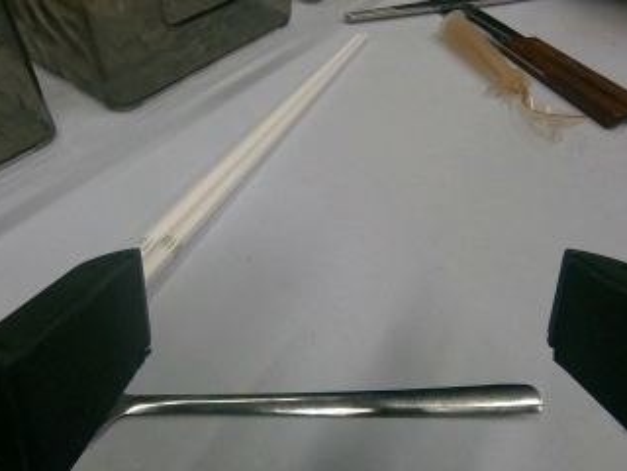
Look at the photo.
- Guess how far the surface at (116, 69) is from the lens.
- 19.7 centimeters
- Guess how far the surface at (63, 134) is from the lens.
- 19.9 centimeters
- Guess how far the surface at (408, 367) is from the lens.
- 15.0 centimeters
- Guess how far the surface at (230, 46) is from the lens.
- 25.3 centimeters
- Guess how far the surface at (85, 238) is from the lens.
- 16.5 centimeters
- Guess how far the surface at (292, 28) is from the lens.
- 29.3 centimeters
